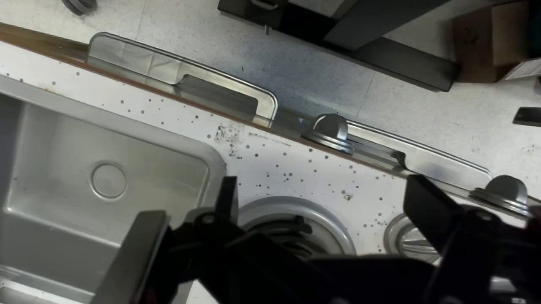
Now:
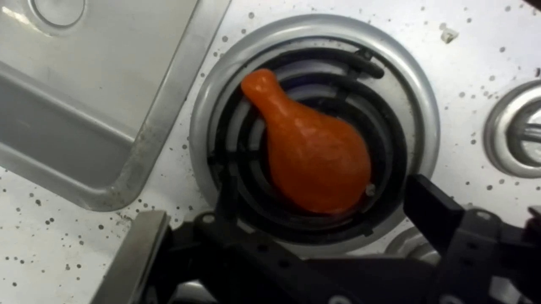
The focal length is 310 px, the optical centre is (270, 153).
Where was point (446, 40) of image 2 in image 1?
[347, 199]
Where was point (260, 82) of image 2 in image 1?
hidden
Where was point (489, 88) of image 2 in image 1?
[379, 220]
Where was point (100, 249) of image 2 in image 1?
out of view
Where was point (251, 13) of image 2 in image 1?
hidden
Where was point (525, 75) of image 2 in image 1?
[398, 210]
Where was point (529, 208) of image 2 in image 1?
hidden
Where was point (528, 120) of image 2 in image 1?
[405, 237]
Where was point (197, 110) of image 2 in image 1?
hidden
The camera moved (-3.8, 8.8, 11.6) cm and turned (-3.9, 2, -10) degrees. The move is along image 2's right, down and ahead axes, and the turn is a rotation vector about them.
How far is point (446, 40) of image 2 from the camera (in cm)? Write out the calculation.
Same point in image 1: (347, 199)
Lens distortion: small
With the camera's turn undone = (347, 199) rotated by (3.9, -2, 10) degrees = (328, 189)
Shift in y = 189 − 40 = 149 px
Pixels from centre = 189 − 153 = 36 px
Depth = (focal length × move down − pixels from centre × move ahead) / shift = (310 × 8.8 − 36 × 11.6) / 149 = (2728 − 417.6) / 149 = 2310.4 / 149 = 15.5 cm
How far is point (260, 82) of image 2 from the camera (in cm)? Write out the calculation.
Same point in image 1: hidden, so can't triangulate
Depth by eye ≈ 12.3 cm
